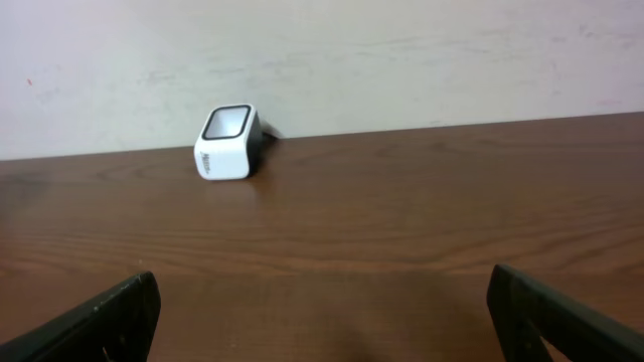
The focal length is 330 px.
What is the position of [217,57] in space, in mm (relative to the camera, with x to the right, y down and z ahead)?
(-181, -219, 583)

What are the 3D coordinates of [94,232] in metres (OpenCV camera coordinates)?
(-0.315, 0.074, 0.453)

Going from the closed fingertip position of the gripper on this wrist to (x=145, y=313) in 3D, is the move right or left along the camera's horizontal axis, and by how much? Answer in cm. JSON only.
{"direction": "left", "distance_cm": 4.7}

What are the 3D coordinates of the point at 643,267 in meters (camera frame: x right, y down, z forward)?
(0.280, 0.076, 0.280)

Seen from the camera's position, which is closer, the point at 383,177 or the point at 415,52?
the point at 383,177

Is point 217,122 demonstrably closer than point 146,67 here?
Yes

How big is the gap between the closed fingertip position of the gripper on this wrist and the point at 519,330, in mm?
53

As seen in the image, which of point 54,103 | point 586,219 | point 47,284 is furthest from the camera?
point 54,103

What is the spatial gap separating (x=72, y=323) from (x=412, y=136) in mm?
563

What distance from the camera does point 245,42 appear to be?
563mm

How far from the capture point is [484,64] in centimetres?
52.8

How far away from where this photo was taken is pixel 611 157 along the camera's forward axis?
0.433m

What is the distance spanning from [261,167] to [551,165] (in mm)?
427

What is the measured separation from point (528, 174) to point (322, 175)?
280mm

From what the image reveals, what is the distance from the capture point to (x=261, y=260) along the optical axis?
35.7 cm

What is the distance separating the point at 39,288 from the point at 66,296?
0.158 feet

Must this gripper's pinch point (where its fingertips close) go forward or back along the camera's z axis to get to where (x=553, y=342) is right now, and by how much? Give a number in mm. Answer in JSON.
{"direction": "back", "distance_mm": 24}

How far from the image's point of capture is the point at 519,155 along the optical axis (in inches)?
18.49

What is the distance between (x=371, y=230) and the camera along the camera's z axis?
0.374m

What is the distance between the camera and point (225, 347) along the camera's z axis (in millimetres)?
273

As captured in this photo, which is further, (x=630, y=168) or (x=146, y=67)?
(x=146, y=67)

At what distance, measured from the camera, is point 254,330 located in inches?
11.14

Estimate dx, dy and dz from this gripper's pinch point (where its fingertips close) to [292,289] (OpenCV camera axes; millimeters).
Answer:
(-26, 72, 222)

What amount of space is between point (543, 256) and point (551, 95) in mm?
360

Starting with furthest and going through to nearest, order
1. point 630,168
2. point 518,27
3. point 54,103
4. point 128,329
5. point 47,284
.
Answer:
point 54,103 → point 518,27 → point 630,168 → point 47,284 → point 128,329

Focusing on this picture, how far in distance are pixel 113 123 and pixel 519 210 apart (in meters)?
0.747

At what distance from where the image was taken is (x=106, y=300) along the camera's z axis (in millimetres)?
73
